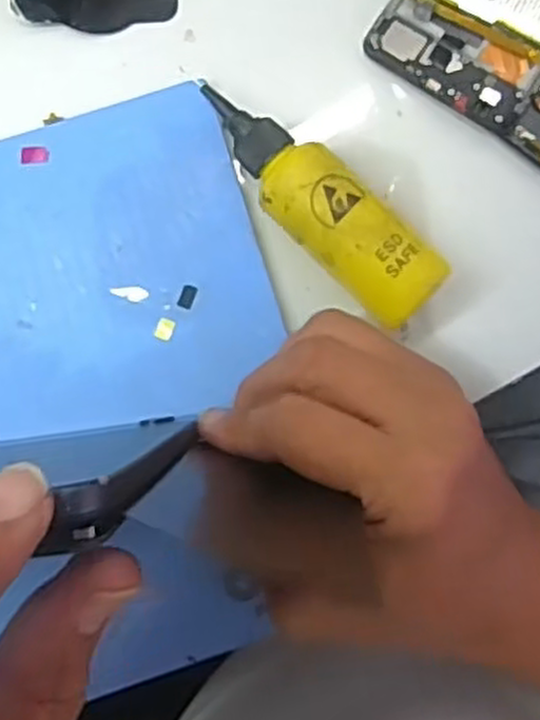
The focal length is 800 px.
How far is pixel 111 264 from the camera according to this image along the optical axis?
33.0 cm

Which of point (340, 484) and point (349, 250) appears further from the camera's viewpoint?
point (349, 250)

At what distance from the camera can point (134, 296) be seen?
1.084 ft

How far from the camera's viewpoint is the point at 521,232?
0.330 m

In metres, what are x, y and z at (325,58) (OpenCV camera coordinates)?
(0.024, -0.130, 0.332)

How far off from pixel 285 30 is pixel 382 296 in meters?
0.129

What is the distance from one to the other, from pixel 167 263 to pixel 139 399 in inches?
2.17

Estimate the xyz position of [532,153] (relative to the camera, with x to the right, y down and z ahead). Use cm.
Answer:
(11.0, -8.7, 32.5)

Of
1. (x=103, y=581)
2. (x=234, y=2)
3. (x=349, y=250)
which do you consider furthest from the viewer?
(x=234, y=2)

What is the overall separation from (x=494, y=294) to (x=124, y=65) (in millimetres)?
186

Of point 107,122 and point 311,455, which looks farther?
point 107,122

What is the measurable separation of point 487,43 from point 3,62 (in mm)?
208

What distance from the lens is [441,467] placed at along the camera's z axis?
0.835ft

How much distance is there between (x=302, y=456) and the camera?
267mm

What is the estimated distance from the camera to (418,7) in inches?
12.67

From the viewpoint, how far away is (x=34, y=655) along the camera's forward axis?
0.173 metres

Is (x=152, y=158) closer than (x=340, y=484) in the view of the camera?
No

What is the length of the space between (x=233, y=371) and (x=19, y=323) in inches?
3.49

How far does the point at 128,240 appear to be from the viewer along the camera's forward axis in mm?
330

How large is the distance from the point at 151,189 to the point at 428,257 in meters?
0.117

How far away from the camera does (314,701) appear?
1.225 ft

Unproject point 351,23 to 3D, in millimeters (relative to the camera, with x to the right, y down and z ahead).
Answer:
(36, -146, 331)

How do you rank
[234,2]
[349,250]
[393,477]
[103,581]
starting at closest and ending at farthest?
[103,581] → [393,477] → [349,250] → [234,2]
